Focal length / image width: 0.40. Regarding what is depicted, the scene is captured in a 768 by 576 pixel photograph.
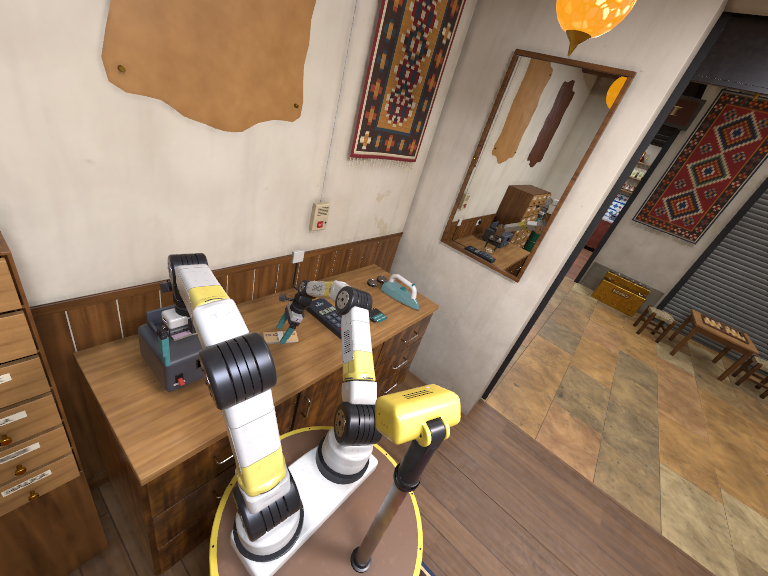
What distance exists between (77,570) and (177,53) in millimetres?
1971

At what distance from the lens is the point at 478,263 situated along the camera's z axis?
2197mm

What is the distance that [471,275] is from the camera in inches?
88.60

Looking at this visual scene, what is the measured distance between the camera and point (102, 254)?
108.5 cm

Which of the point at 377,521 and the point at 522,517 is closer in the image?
the point at 377,521

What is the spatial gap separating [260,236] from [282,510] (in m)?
1.156

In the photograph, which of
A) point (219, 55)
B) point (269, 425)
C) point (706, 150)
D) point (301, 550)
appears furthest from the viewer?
point (706, 150)

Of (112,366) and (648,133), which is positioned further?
(648,133)

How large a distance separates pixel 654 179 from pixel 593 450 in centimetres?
459.2

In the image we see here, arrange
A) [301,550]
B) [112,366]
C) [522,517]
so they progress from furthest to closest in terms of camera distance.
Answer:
[522,517] → [112,366] → [301,550]

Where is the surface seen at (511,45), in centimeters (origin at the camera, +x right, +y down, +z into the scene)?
(69.4, -132.1, 177.4)

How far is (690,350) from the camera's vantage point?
4.852 meters

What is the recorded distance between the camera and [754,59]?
4.834 ft

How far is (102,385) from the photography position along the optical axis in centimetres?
109.9

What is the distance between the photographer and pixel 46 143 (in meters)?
0.858

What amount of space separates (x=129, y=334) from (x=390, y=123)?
157.3cm

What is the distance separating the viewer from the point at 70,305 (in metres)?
1.080

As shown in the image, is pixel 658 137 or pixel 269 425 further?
pixel 658 137

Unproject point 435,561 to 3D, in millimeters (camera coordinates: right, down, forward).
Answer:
(266, 1414, 1683)

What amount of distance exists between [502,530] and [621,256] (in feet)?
17.462

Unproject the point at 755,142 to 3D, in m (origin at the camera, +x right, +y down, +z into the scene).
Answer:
(4.933, -1.932, 4.324)

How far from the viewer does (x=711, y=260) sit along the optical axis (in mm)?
4857

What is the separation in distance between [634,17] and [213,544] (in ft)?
8.174
